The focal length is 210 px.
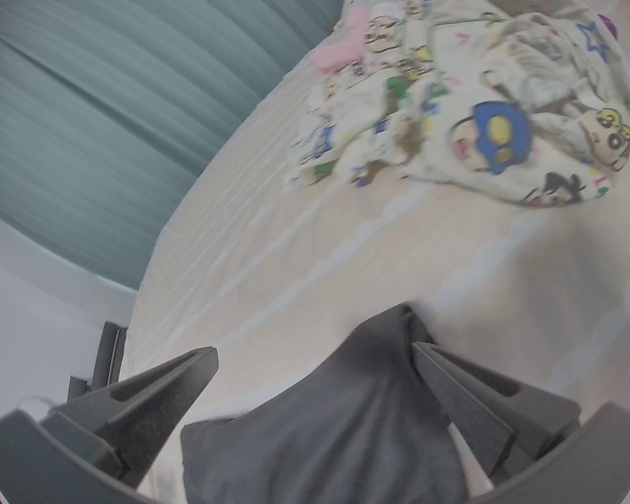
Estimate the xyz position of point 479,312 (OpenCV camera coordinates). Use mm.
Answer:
(93, 35, 101)

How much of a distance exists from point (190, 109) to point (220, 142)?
0.29m

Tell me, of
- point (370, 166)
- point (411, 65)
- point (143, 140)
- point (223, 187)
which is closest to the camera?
point (411, 65)

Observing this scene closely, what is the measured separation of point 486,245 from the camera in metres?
0.11

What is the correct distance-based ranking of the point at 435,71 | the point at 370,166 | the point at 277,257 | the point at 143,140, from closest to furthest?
the point at 435,71 < the point at 370,166 < the point at 277,257 < the point at 143,140

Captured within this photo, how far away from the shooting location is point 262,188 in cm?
35.6

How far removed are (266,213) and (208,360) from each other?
0.25m

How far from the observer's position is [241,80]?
993 millimetres

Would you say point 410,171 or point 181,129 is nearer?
point 410,171

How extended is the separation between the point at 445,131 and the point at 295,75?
2.813 feet

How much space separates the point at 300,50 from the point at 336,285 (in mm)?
1442

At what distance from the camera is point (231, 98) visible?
105.2 cm

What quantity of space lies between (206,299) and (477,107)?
0.39 m

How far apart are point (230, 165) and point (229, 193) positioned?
21.0 centimetres

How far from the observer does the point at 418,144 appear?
124mm

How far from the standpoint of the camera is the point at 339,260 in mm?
184

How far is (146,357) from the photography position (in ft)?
1.52

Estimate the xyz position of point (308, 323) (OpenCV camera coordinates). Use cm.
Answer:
(-0.5, 6.0, 17.7)

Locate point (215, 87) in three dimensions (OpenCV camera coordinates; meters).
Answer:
(-0.583, -0.963, 0.979)

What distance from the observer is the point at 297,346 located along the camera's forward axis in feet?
0.57

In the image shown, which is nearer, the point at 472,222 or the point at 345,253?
the point at 472,222

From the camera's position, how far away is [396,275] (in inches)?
5.68

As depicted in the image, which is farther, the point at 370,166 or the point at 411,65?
the point at 370,166
